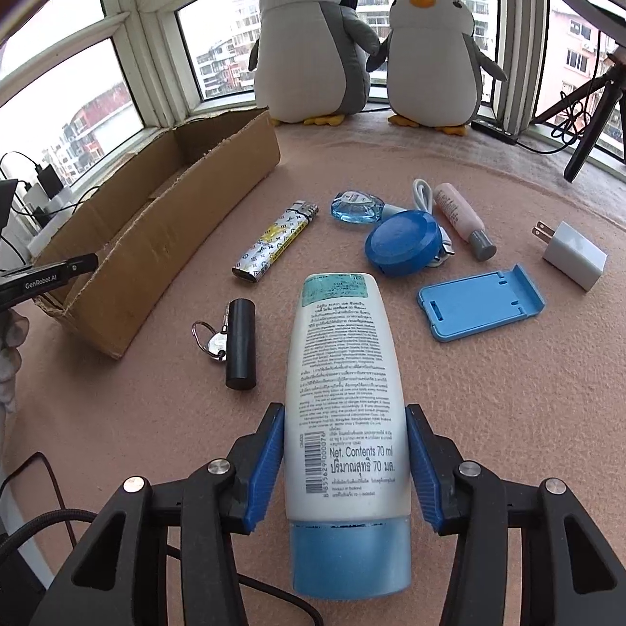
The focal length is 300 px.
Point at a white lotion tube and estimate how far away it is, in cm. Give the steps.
Location: (344, 384)
Opposite edges: (284, 439), (407, 433)
Size in pixels = sqrt((407 - 284)**2 + (439 - 433)**2) = 123 px
Real size ~ 4.3 cm
Depth = focal length * real size / size in pixels = 300 * 4.3 / 123 = 10.5 cm
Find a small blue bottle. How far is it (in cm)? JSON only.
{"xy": [354, 211], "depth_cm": 20.1}
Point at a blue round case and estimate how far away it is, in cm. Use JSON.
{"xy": [402, 242], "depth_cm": 16.8}
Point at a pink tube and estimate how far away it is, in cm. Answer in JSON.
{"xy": [463, 221], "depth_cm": 18.5}
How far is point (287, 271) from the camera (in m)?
0.20
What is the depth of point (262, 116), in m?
0.21
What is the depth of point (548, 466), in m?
0.12
